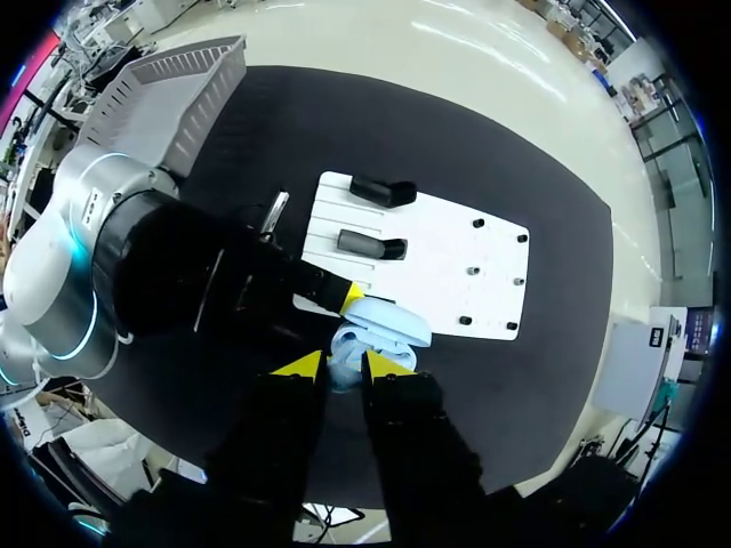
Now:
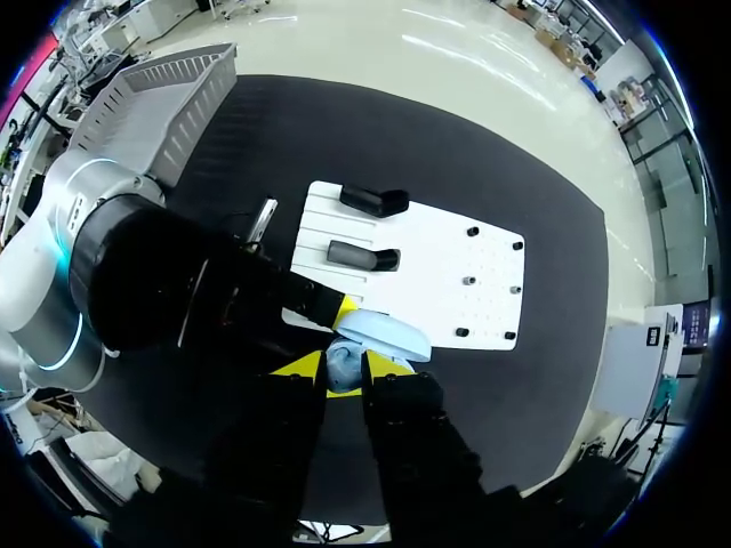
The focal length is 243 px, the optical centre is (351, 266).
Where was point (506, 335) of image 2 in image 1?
[508, 325]
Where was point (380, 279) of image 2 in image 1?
[388, 267]
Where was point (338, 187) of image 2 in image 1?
[348, 178]
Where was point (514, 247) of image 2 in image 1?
[519, 239]
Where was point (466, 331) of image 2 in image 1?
[469, 320]
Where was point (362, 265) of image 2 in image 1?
[371, 253]
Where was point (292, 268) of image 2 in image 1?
[304, 256]
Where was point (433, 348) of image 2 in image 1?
[435, 335]
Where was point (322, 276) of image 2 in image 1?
[332, 264]
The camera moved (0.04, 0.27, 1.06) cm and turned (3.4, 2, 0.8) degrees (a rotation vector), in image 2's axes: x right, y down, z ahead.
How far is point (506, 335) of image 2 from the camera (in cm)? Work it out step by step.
Match in image 1: (508, 325)
Lens distortion: too large to triangulate
Estimated depth ≈ 25.6 cm
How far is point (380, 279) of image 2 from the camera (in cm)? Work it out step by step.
Match in image 1: (388, 267)
Lens distortion: small
Without the rotation = (388, 267) rotated by (-3.4, -2, -0.8) degrees = (380, 281)
Disparity in y = 281 - 279 = 2 px, too small to triangulate
Estimated depth ≈ 25.0 cm
